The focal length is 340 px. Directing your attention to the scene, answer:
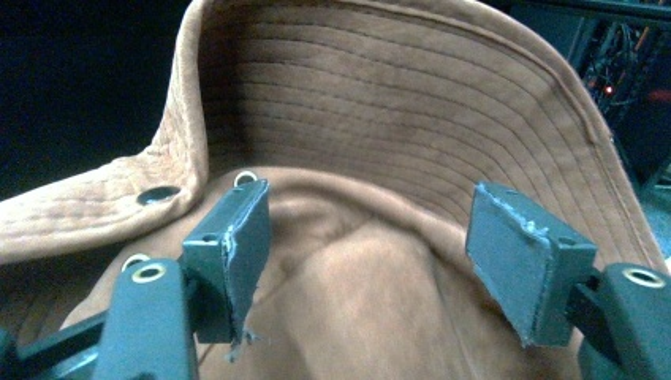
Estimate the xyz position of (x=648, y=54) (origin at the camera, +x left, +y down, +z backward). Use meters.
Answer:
(-1.241, -0.539, -1.351)

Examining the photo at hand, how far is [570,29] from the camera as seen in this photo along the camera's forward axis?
1.10 m

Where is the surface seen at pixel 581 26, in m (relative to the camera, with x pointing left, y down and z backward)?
(-0.792, -0.527, -1.090)

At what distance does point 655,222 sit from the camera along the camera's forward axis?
1.28 metres

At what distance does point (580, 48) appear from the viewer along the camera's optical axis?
1.12m

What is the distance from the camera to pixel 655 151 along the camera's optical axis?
1.27m

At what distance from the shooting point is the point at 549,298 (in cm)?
7.4

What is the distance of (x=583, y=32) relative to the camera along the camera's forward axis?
3.604 ft

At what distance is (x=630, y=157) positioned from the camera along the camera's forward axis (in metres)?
1.41

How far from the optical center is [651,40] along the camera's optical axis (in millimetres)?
1337

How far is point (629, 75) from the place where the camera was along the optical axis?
1.41 metres
